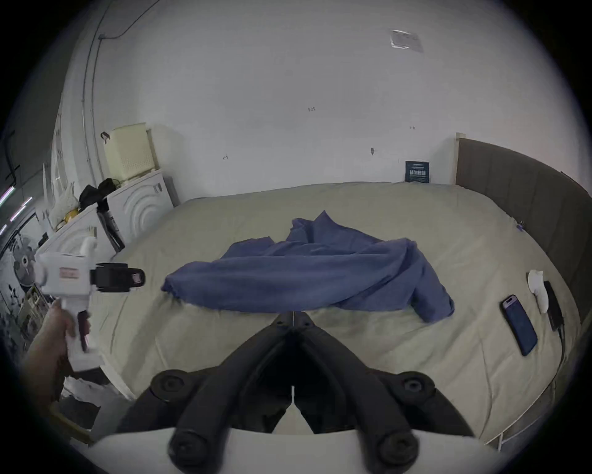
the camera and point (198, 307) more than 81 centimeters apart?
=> No
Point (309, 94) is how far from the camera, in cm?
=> Depth: 80.1 centimeters.
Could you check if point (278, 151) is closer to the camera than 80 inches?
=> Yes
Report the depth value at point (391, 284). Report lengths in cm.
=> It's 26.4 centimeters away.
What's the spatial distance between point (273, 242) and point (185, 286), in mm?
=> Around 265 millimeters.
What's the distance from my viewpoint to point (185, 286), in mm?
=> Point (185, 286) sits about 338 millimeters away.
